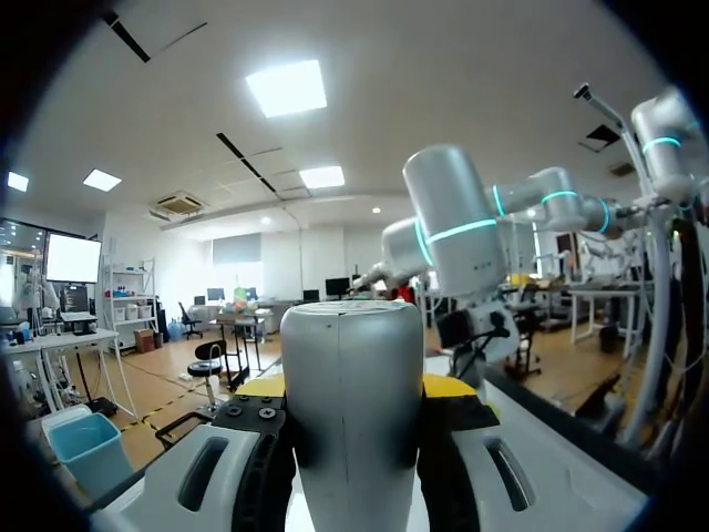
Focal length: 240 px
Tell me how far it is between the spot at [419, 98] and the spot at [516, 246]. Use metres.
3.78 metres
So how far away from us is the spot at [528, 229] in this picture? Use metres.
4.07 metres
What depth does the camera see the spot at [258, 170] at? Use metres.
2.77 metres
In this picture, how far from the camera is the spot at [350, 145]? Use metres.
2.51 metres
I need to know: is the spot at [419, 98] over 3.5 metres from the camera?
No
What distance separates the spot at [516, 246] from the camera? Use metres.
4.07 metres
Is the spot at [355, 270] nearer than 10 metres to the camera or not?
Yes
